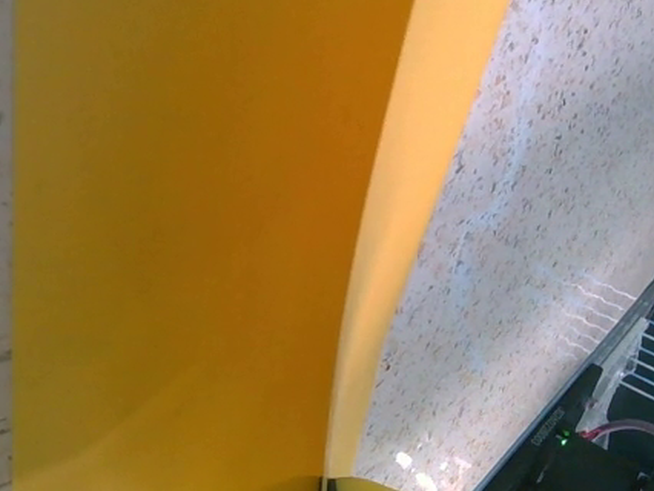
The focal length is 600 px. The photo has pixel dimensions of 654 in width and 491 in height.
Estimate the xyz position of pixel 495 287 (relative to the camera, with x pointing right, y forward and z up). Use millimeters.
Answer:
(61, 216, -15)

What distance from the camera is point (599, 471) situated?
0.39 metres

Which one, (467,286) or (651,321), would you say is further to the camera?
(651,321)

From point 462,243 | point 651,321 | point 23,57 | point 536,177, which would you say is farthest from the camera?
point 651,321

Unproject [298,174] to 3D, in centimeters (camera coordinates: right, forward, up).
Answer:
(-0.5, 10.3, 1.2)

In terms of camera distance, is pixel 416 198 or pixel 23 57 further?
pixel 416 198

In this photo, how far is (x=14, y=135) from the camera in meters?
0.07

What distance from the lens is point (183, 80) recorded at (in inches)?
3.10

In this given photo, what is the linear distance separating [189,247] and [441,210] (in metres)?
0.08

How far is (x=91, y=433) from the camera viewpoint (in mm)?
91

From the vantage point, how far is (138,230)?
83 millimetres

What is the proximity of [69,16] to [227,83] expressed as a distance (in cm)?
2.4

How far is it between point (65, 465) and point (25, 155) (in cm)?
5.0

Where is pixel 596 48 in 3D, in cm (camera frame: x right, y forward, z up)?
(8.5, 19.3, 6.2)

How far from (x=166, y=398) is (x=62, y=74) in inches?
2.21

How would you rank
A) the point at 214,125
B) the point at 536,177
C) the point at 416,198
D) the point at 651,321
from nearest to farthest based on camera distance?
the point at 214,125, the point at 416,198, the point at 536,177, the point at 651,321

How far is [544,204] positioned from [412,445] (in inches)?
3.97

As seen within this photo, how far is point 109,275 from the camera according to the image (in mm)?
82

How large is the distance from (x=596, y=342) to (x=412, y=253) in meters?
0.37

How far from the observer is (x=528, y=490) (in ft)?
1.34

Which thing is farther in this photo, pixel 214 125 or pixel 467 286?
pixel 467 286

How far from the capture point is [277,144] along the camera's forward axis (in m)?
0.10

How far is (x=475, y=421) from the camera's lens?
277mm
